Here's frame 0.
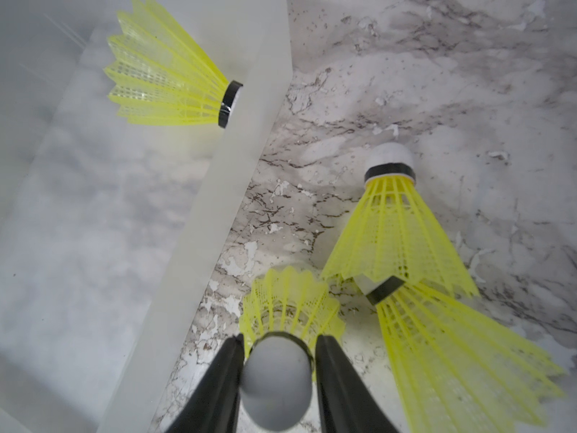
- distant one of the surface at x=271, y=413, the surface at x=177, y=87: The surface at x=177, y=87.
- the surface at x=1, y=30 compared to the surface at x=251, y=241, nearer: The surface at x=251, y=241.
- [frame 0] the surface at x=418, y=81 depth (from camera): 0.159 meters.
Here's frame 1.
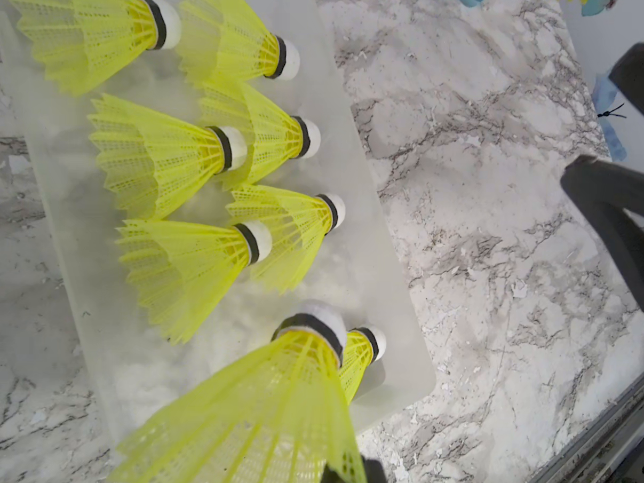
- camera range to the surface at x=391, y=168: 0.322 meters.
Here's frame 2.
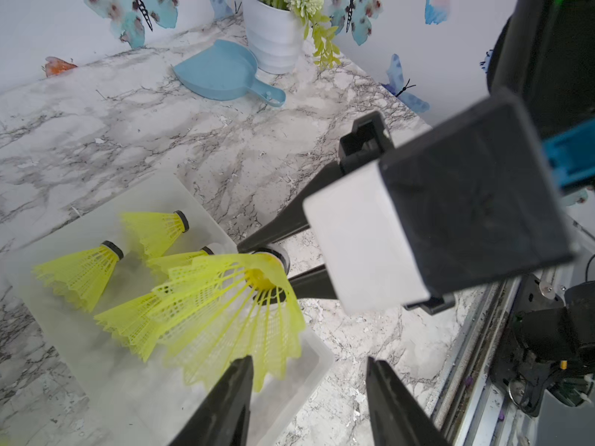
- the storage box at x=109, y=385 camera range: 0.260 meters.
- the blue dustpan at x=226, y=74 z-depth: 0.471 meters.
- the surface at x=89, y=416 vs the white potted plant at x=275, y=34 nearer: The surface at x=89, y=416.
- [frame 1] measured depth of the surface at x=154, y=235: 0.164 meters.
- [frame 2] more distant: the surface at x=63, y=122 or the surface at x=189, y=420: The surface at x=63, y=122.
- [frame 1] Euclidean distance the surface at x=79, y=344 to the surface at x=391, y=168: 0.254 meters.
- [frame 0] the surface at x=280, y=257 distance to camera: 0.154 meters.
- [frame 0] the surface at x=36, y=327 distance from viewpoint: 0.159 meters.
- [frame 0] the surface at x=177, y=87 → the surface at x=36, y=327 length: 0.184 meters.
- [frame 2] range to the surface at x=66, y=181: 0.341 meters.
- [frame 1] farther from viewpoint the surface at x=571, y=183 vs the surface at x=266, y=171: The surface at x=266, y=171.
